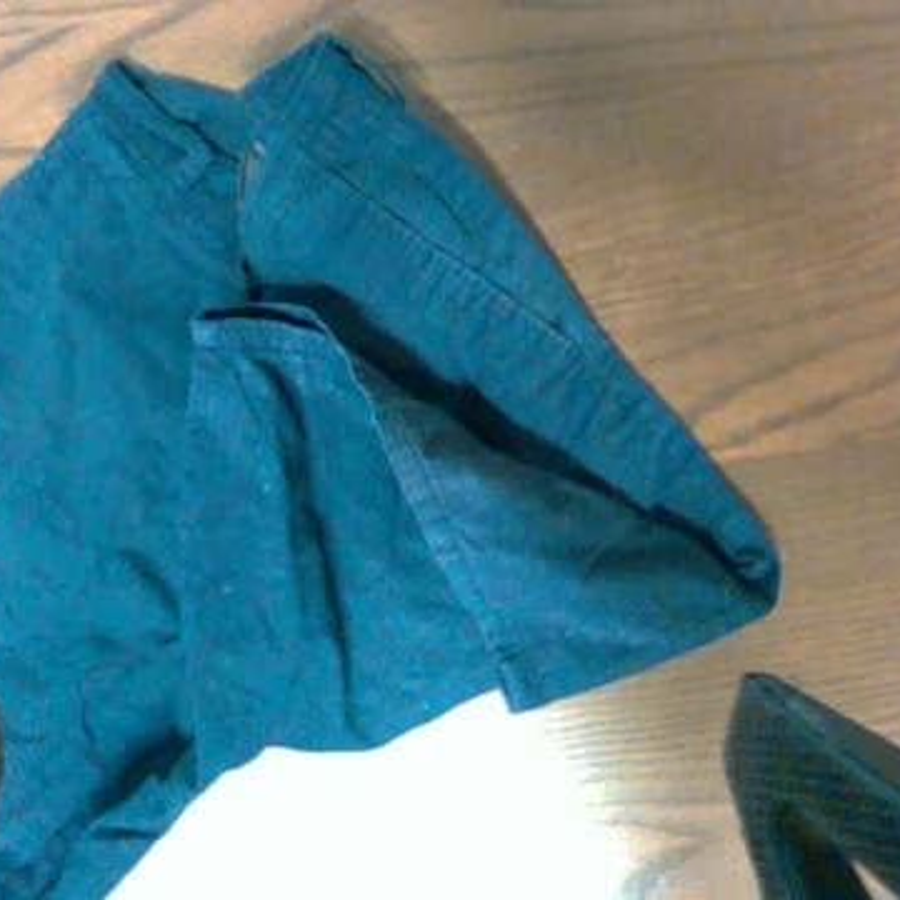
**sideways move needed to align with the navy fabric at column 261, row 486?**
5.0 cm to the left.

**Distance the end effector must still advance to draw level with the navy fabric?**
29.2 cm.

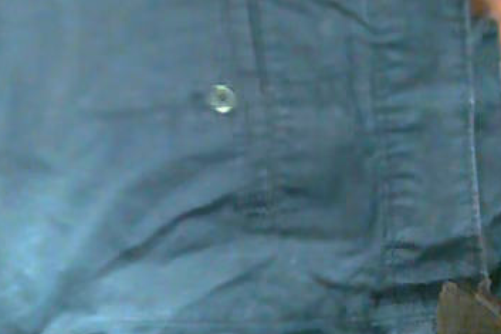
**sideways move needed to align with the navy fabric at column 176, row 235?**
1.7 cm to the left.

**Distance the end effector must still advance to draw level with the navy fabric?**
14.1 cm.

